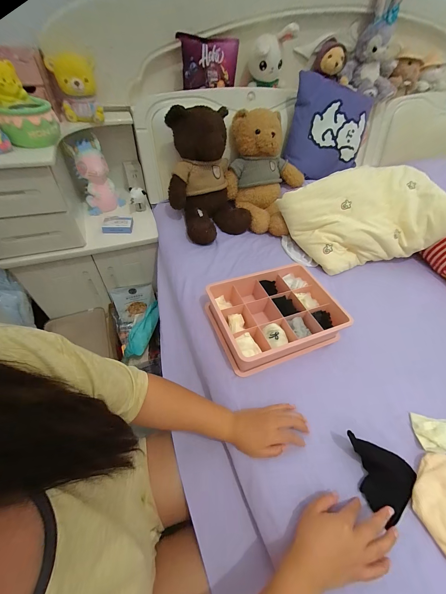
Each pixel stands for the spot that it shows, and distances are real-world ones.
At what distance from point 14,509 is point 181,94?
1067 mm

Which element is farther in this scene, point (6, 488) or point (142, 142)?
point (142, 142)

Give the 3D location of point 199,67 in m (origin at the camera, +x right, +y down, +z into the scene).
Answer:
(-0.080, -0.762, 0.794)

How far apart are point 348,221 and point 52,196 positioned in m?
0.873

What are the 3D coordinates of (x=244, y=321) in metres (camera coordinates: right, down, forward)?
(0.054, 0.062, 0.602)

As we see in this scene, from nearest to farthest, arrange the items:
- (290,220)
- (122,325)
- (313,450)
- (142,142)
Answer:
(313,450) < (290,220) < (142,142) < (122,325)

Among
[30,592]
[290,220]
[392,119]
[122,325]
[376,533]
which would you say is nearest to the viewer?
[30,592]

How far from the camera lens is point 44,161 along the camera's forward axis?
0.598 meters

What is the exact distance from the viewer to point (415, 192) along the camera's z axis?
2.555 feet

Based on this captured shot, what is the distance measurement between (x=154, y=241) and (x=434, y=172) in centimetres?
134.9

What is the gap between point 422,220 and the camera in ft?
2.462

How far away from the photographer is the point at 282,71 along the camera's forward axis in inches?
35.87

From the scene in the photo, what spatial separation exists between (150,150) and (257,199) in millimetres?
441

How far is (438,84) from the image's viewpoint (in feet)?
3.873

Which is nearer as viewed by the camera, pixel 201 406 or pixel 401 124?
pixel 201 406

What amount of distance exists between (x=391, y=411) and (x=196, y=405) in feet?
1.370

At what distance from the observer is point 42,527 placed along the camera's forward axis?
0.188 meters

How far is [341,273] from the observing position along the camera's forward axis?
0.802 meters

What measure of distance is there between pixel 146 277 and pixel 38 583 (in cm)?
91.8

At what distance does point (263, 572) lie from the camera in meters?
0.376

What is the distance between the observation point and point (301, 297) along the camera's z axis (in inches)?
25.16

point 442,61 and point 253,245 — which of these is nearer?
point 253,245

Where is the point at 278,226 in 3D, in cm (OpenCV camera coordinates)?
(19.6, -25.3, 85.4)
